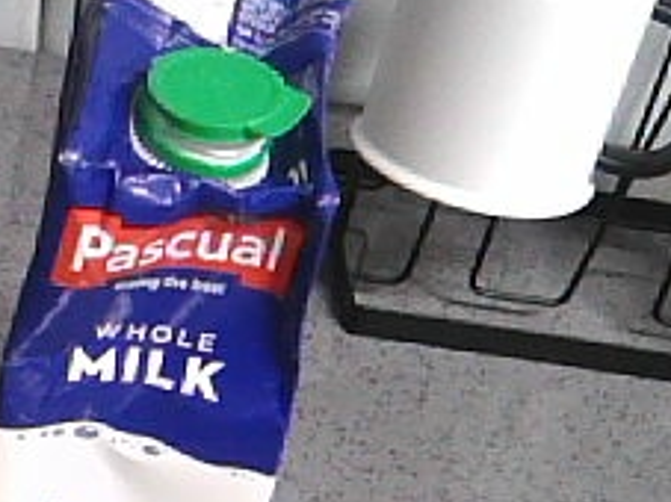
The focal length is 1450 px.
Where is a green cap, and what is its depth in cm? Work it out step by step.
Location: (217, 104)
Opposite edges: (149, 78), (270, 139)
Span in pixels = √((270 - 149)² + (139 - 78)²) = 136 px
Real span ≈ 3.0 cm
Depth = focal length · real span / span in pixels = 1450 · 3.0 / 136 = 32.0 cm
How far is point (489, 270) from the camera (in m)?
0.65
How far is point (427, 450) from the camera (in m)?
0.55
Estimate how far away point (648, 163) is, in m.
0.55
